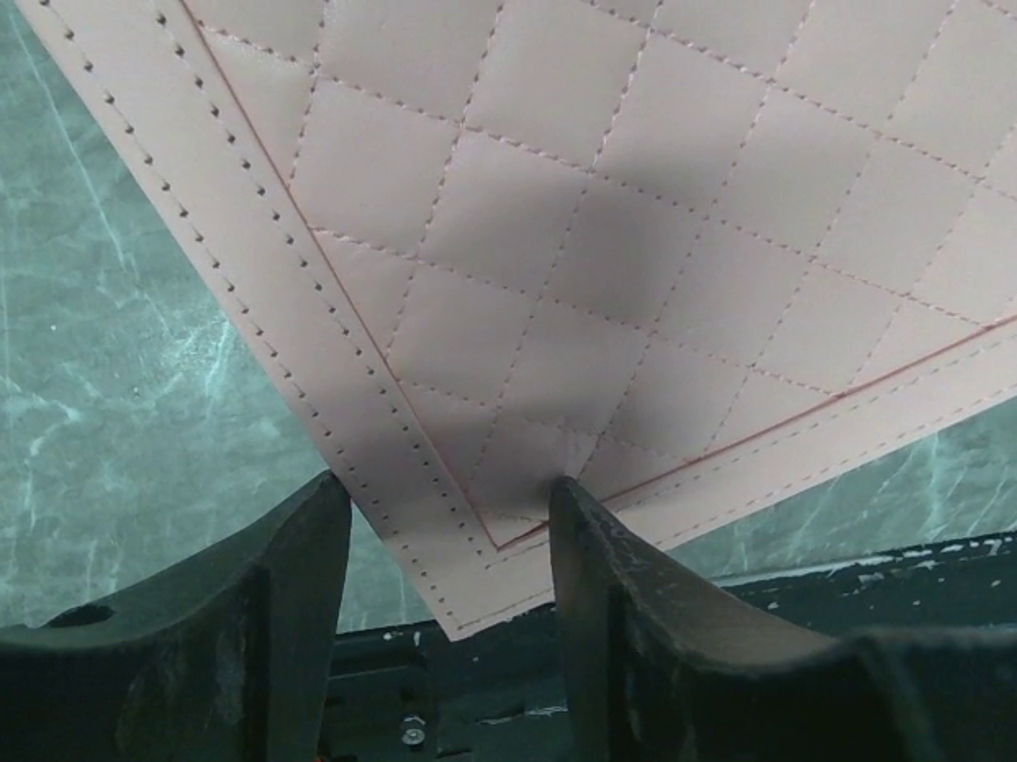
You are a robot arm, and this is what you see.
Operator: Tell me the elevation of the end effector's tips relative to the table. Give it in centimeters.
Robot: I'd estimate 10 cm.
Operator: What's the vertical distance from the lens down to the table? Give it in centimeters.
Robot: The camera is at 22 cm.
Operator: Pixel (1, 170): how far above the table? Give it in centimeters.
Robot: Its height is 0 cm.
